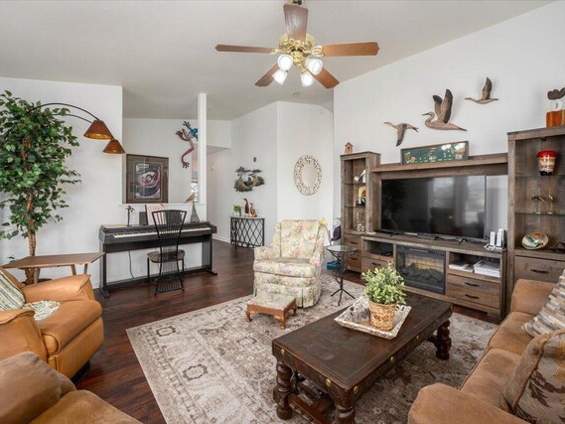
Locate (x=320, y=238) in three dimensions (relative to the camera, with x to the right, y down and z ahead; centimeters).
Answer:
(47, 33, 349)

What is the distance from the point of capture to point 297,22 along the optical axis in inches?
79.2

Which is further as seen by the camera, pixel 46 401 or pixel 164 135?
pixel 164 135

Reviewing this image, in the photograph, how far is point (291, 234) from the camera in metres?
3.65

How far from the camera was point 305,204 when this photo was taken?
6341 mm

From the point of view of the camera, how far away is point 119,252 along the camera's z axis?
4.23 meters

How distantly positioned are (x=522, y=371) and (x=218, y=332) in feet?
7.58

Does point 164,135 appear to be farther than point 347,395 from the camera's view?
Yes

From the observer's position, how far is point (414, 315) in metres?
1.91

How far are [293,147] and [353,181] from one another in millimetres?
2062

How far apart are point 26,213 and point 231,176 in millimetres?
4527

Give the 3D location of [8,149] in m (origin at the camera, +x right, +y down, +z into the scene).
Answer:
(-2.78, -0.64, 3.00)

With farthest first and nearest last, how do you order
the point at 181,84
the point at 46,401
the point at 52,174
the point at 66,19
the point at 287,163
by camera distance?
the point at 287,163 → the point at 181,84 → the point at 52,174 → the point at 66,19 → the point at 46,401

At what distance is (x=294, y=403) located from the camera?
1.55 m

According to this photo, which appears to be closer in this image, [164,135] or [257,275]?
[257,275]

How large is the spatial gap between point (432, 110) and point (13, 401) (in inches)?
172

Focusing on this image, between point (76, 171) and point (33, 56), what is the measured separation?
1.41 m

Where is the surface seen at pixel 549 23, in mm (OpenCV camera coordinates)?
(2646, -1868, 2727)

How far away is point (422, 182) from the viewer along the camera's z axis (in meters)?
3.59

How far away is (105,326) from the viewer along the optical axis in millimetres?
2809

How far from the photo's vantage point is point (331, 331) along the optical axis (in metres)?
1.71

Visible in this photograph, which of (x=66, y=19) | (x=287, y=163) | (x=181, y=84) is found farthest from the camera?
(x=287, y=163)

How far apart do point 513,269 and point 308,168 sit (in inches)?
169
